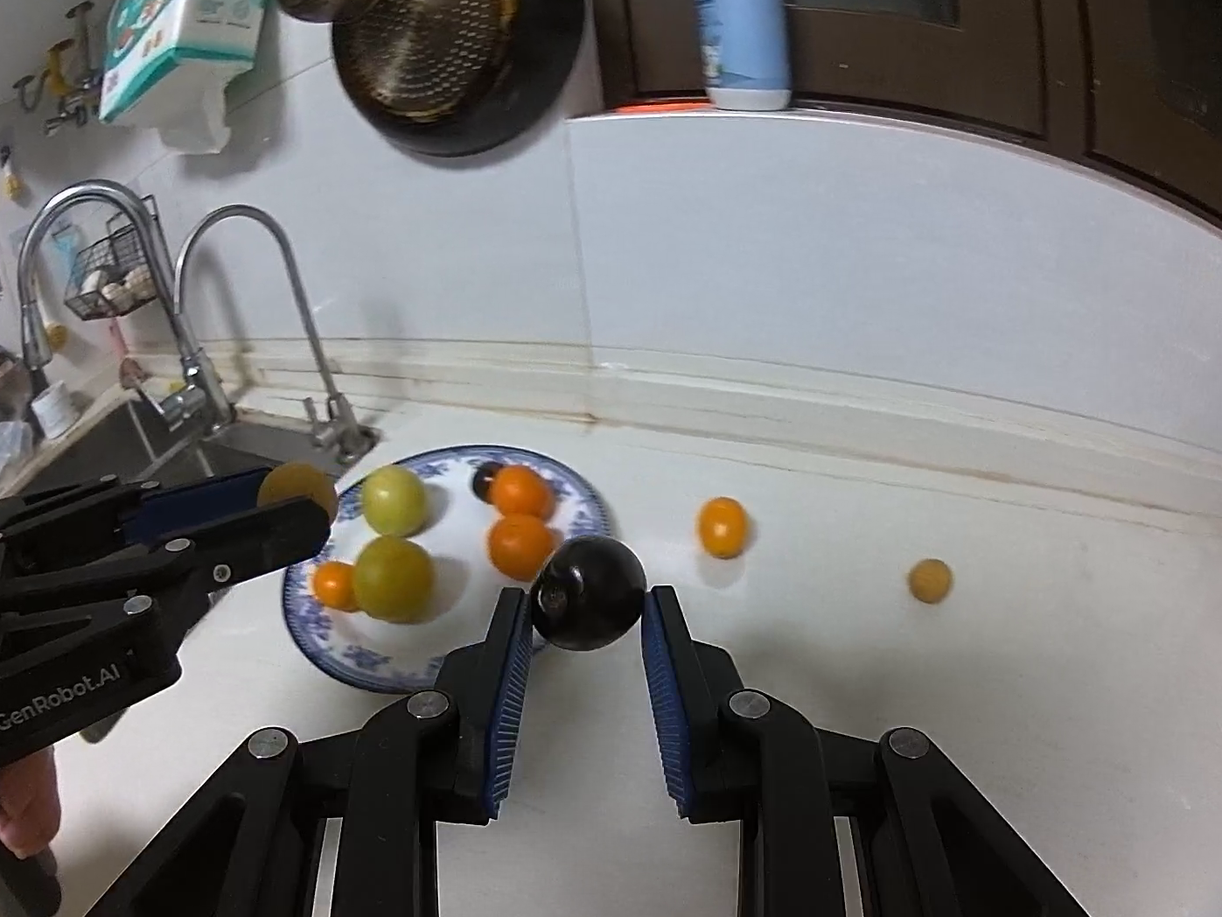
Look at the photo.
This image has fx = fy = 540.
the dark fruit seen at (590, 591) grasp width: 0.023 m
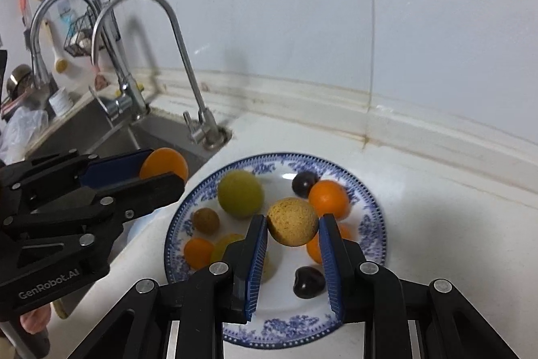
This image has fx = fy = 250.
the tan round fruit seen at (292, 218) grasp width: 0.024 m
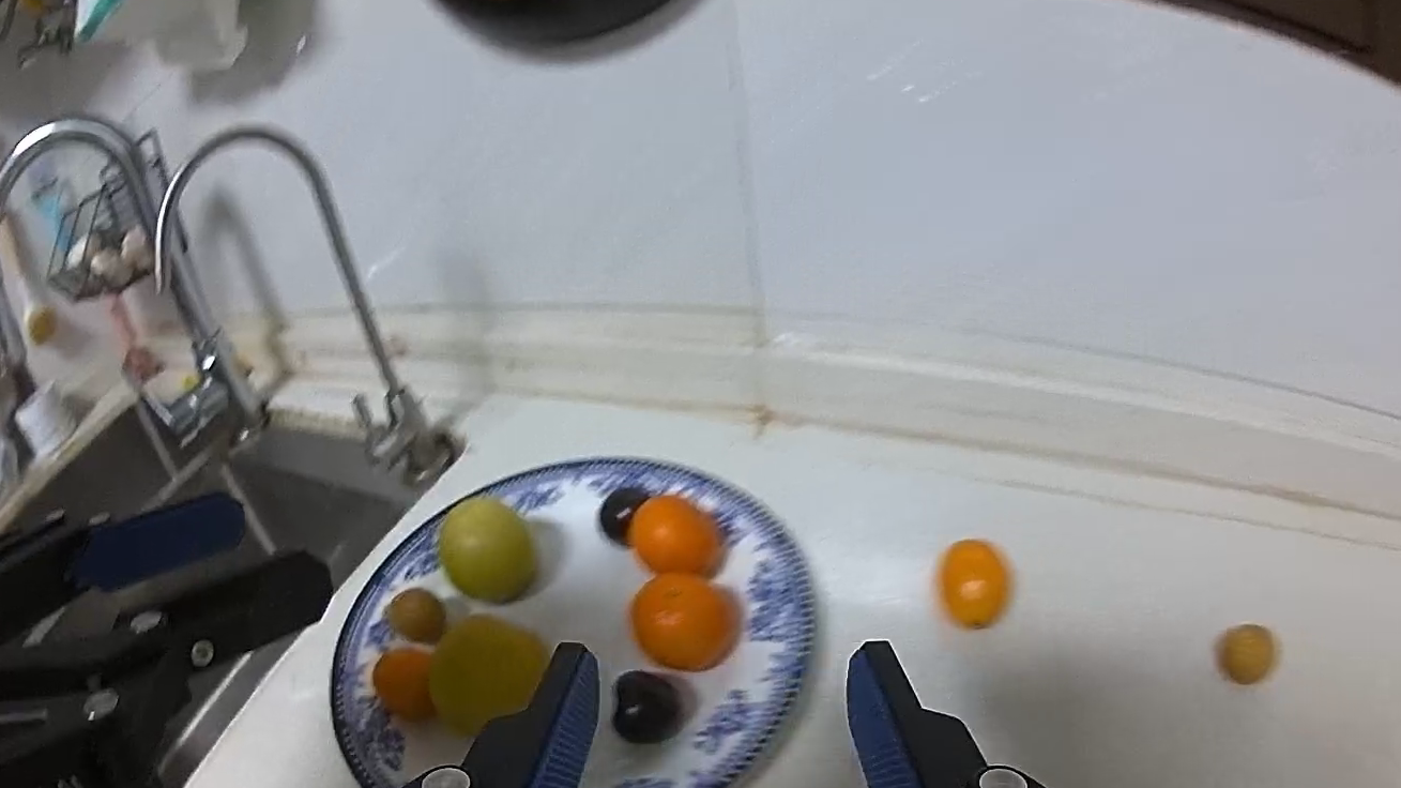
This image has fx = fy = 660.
the orange fruit seen at (686, 625) grasp width: 0.042 m
